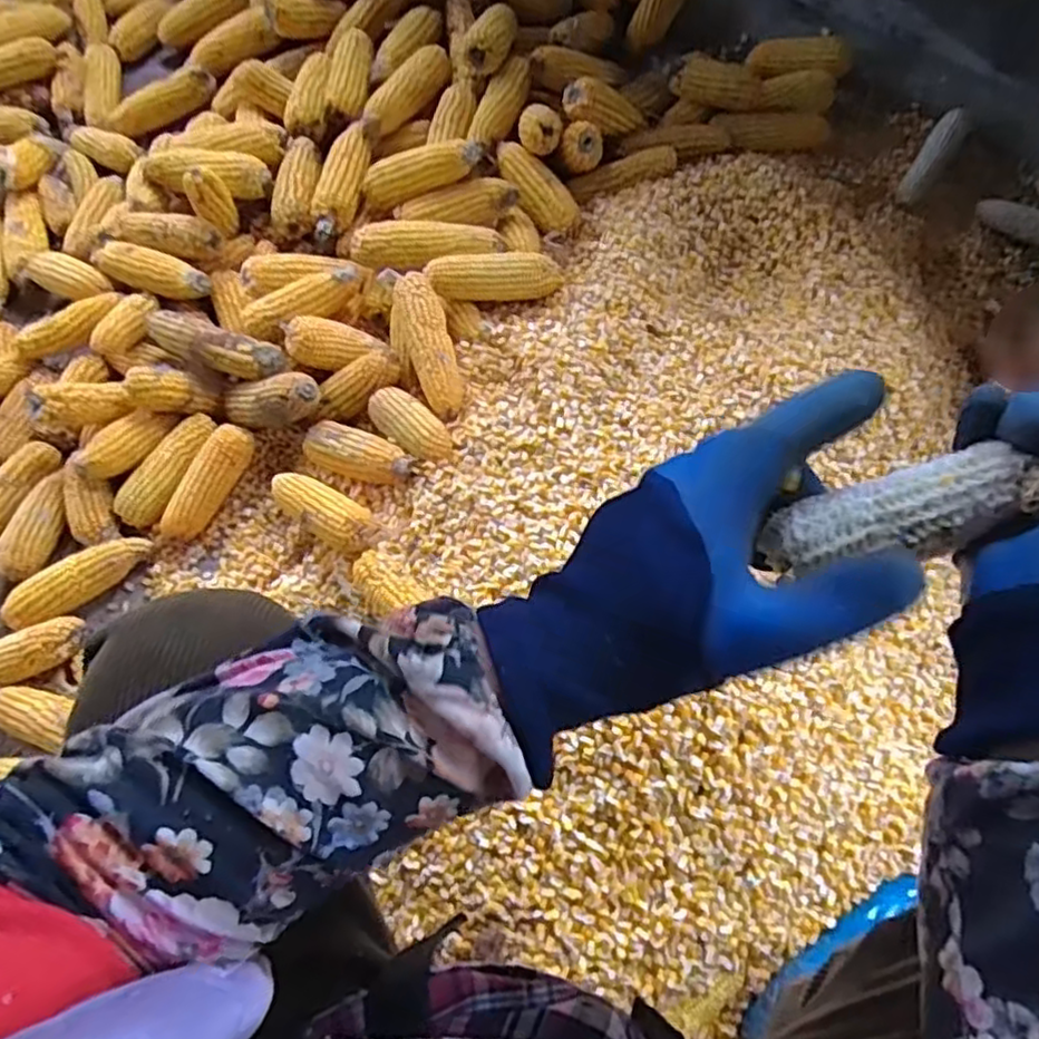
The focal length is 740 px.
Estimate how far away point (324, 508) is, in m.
0.82
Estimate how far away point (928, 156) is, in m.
1.03
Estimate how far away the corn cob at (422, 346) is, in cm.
88.0
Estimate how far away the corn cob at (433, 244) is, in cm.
93.1
